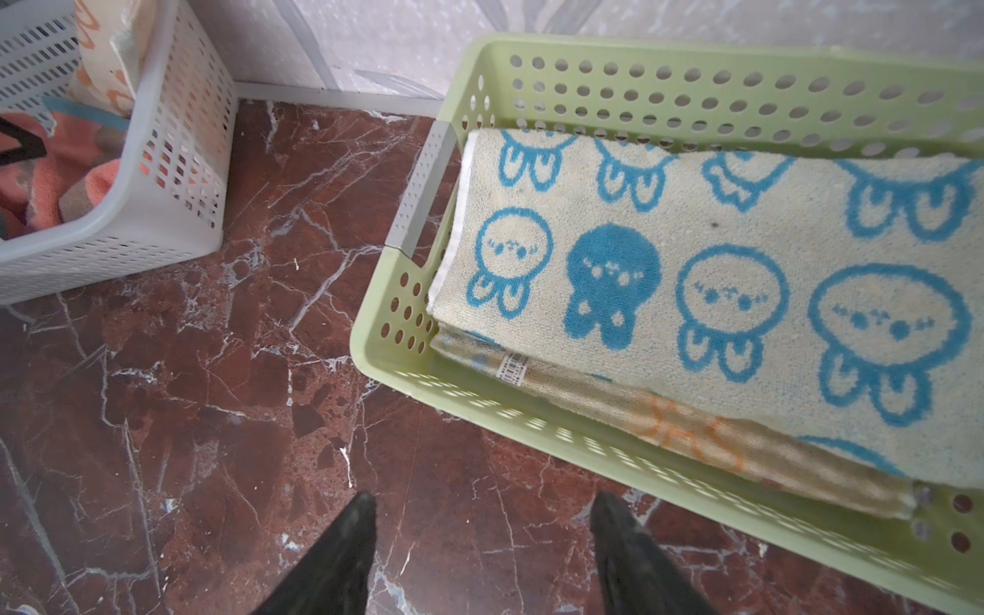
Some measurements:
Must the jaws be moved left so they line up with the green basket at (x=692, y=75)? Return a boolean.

False

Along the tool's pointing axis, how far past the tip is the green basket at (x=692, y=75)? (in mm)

169

